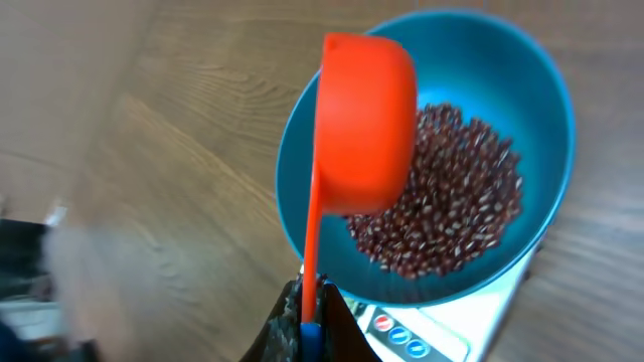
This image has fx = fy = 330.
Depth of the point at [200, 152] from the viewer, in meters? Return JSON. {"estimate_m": 0.484}
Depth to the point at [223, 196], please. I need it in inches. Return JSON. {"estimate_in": 16.7}
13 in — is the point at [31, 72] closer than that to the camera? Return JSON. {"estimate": false}
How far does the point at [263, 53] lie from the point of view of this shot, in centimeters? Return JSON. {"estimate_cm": 45.8}
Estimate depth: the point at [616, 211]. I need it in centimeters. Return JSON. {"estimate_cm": 19.6}
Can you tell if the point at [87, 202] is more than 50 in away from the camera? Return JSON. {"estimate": false}
